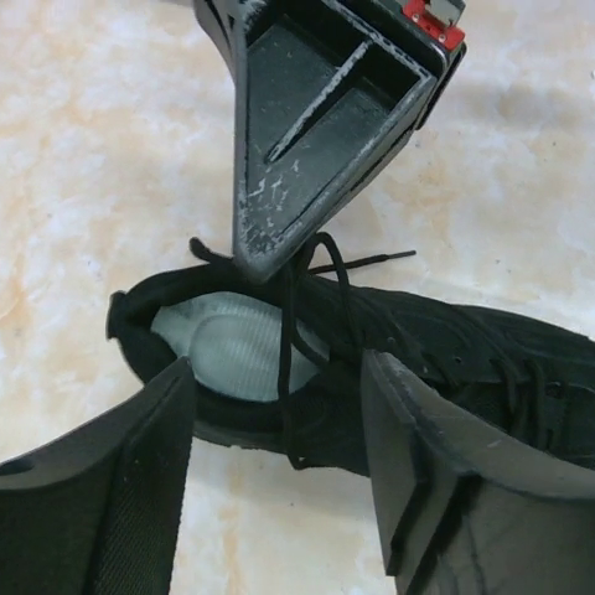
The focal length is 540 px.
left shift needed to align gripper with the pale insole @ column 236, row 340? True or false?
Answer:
true
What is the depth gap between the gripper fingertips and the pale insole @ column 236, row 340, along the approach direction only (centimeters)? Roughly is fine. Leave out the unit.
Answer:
6
